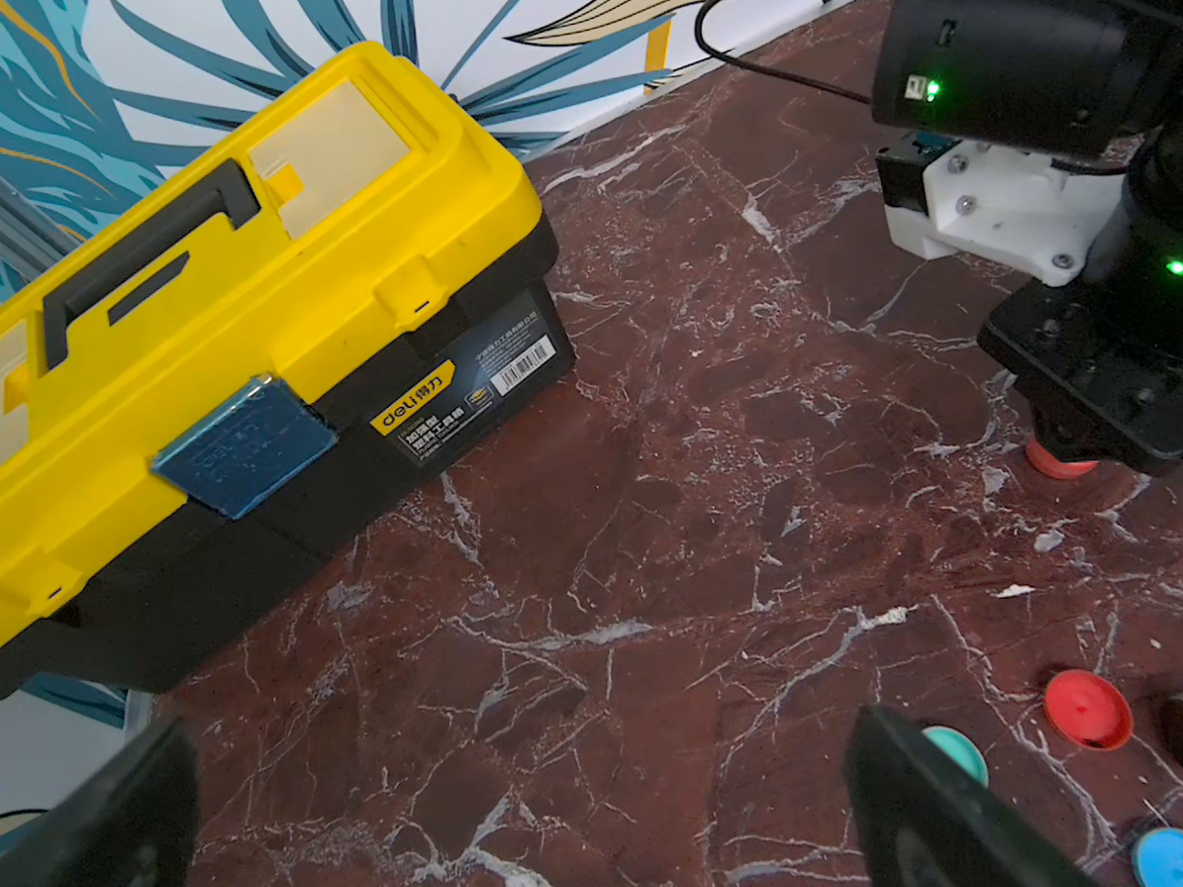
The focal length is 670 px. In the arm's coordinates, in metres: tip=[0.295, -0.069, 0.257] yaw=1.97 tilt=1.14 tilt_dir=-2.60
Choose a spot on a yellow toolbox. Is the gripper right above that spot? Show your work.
Yellow toolbox: pixel (270, 351)
Going straight down, the gripper lands at: (702, 847)
Error right in the image: about -0.149 m
Error up in the image: about 0.169 m
Image right, in the arm's axes = (cos(yaw), sin(yaw)) = (cos(1.97), sin(1.97)) = (-0.389, 0.921)
Image up, in the arm's axes = (-sin(yaw), cos(yaw)) = (-0.921, -0.389)
Move = error right * image right + error up * image up = -0.149 * (-0.389, 0.921) + 0.169 * (-0.921, -0.389) = (-0.098, -0.203) m
New position = tip + move = (0.295, -0.069) + (-0.098, -0.203) = (0.197, -0.272) m
Length of the move = sqrt((-0.098)^2 + (-0.203)^2) = 0.225 m
Lined up (within 0.02 m)? 0.225 >= 0.02, so no
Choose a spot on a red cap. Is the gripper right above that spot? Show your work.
Red cap: pixel (1089, 711)
Going straight down, the gripper lands at: (702, 847)
Error right in the image: about 0.158 m
Error up in the image: about 0.038 m
Image right, in the arm's axes = (cos(yaw), sin(yaw)) = (cos(1.97), sin(1.97)) = (-0.389, 0.921)
Image up, in the arm's axes = (-sin(yaw), cos(yaw)) = (-0.921, -0.389)
Move = error right * image right + error up * image up = 0.158 * (-0.389, 0.921) + 0.038 * (-0.921, -0.389) = (-0.096, 0.131) m
New position = tip + move = (0.295, -0.069) + (-0.096, 0.131) = (0.199, 0.062) m
Length of the move = sqrt((-0.096)^2 + 0.131^2) = 0.162 m
Lined up (within 0.02 m)? 0.162 >= 0.02, so no
